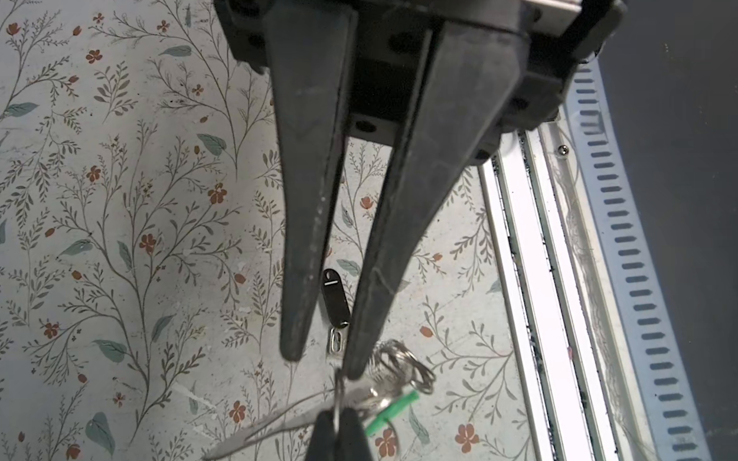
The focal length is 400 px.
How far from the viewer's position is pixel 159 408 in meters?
0.327

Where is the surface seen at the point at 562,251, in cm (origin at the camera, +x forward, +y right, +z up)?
(37.1, 16.9, -1.6)

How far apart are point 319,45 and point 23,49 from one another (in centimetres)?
50.0

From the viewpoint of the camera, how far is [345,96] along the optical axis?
93mm

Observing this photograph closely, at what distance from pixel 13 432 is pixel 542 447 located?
432 mm

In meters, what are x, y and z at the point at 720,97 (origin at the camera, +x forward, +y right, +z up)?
(0.407, 0.336, 0.122)

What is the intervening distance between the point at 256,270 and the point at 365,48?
11.19 inches

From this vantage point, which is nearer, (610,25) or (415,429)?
(610,25)

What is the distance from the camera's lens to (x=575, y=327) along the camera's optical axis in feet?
1.176

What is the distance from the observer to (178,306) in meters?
0.345

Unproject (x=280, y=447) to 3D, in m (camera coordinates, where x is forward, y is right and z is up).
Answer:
(0.326, -0.073, -0.162)

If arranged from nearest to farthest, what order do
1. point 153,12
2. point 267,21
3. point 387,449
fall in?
point 267,21 < point 387,449 < point 153,12

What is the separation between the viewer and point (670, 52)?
0.417 metres

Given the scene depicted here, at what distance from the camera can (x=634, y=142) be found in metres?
0.396

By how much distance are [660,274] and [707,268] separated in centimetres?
4.0

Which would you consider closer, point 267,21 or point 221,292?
point 267,21

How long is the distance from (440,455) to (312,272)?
29.1cm

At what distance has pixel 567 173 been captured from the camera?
38.7 cm

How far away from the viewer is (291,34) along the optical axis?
87 mm

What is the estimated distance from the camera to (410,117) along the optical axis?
0.301 feet

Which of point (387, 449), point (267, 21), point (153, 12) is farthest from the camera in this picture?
point (153, 12)

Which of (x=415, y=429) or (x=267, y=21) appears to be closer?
(x=267, y=21)

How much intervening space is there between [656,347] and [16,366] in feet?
1.783
